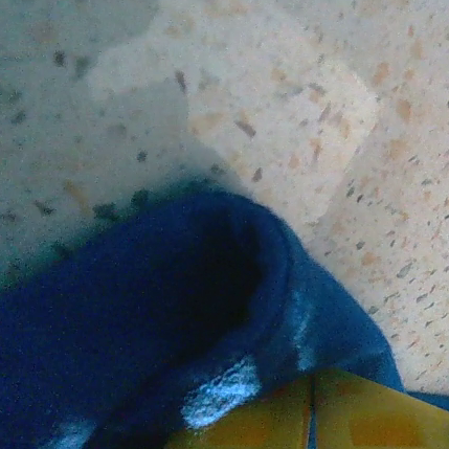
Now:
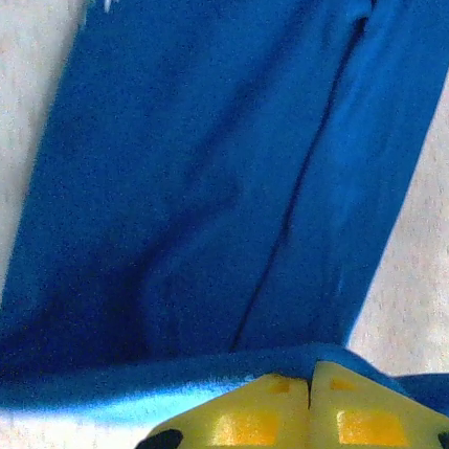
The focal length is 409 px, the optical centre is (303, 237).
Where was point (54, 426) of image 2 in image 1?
out of view
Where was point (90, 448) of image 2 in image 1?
out of view
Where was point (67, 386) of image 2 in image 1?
out of view
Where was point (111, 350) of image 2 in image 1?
out of view
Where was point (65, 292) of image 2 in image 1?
out of view
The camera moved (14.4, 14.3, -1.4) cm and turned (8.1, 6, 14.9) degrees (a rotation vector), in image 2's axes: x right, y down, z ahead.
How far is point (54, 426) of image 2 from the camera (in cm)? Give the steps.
Same point in image 1: out of view, so can't triangulate
Estimated depth ≈ 18.9 cm
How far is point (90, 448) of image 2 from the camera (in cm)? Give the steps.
Same point in image 1: out of view, so can't triangulate
Estimated depth ≈ 20.4 cm
